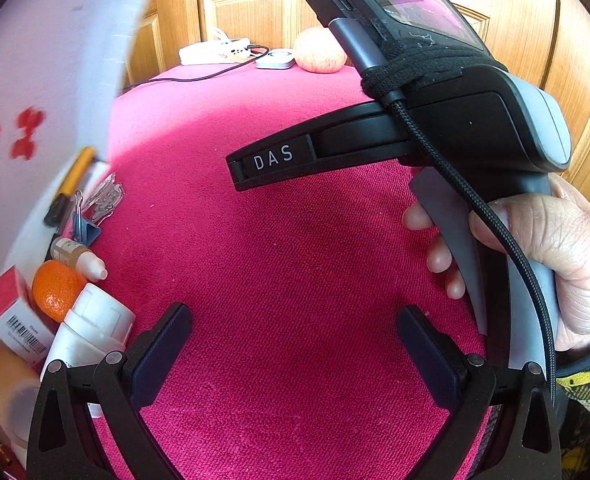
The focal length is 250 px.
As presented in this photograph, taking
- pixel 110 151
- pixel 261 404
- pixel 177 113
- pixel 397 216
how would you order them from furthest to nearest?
pixel 177 113, pixel 110 151, pixel 397 216, pixel 261 404

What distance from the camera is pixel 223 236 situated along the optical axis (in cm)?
13.9

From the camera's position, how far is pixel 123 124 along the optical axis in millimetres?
241

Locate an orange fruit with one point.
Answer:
(54, 290)

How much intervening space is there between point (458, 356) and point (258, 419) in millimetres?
82

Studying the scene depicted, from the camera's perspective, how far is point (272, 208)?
5.98 inches

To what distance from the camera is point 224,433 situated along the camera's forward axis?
0.257 ft

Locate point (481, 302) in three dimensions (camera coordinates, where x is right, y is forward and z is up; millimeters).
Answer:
(87, 89, -29)

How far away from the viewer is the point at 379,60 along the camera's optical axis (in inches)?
2.37

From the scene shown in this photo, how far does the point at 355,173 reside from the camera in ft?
0.573

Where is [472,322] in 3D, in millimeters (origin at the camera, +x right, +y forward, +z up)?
(99, 106, -46)

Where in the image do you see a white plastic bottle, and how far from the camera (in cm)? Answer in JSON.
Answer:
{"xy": [92, 330], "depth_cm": 7.5}

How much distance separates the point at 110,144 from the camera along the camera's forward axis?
0.701ft

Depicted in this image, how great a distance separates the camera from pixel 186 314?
102mm

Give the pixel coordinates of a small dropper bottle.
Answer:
[79,258]

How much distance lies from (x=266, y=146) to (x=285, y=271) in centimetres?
6.3

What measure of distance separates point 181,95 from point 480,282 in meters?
0.383

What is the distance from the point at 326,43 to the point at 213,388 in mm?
389

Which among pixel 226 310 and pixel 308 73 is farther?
pixel 308 73

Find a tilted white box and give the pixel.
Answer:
[36, 97]

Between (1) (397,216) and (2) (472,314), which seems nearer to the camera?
(2) (472,314)

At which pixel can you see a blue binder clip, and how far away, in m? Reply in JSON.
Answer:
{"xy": [83, 228], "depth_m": 0.124}
